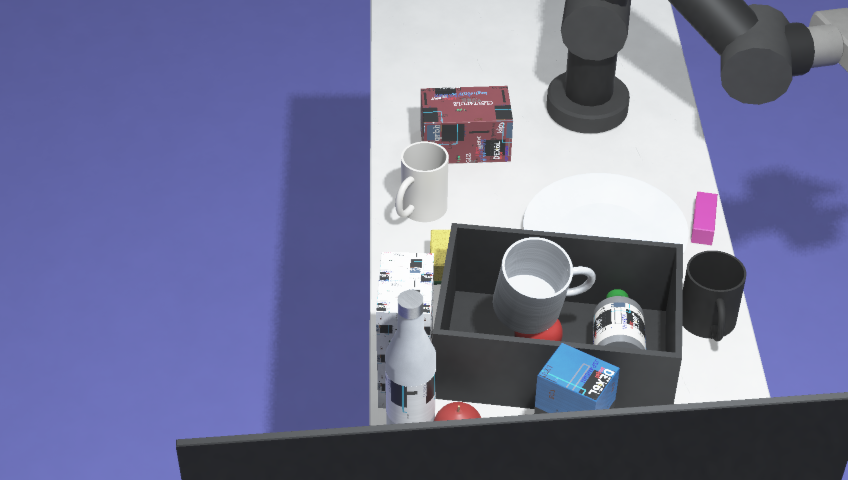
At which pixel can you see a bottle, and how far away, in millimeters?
(410, 365), 1734 millimeters

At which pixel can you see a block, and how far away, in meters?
(704, 218), 2.098 meters

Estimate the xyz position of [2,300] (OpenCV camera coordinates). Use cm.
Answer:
(-84.7, 12.2, 300.6)

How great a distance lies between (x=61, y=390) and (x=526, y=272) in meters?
1.245

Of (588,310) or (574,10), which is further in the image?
(574,10)

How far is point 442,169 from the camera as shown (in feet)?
6.819

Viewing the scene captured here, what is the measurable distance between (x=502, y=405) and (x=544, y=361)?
0.333 feet

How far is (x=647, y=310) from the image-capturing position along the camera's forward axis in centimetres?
200.2

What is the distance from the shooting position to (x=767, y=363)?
9.486 ft

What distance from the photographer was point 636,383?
5.981ft

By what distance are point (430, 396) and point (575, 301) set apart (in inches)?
12.52

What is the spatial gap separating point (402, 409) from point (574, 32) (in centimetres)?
67.6

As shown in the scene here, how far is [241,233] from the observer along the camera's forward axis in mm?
3153

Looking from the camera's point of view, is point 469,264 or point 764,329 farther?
point 764,329

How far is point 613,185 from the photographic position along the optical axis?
2171mm

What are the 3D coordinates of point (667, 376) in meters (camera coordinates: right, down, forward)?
(0.294, 0.165, 1.807)

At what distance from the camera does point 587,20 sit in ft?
7.046

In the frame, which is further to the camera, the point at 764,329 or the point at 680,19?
the point at 680,19

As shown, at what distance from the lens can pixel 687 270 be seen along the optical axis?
1.937 meters
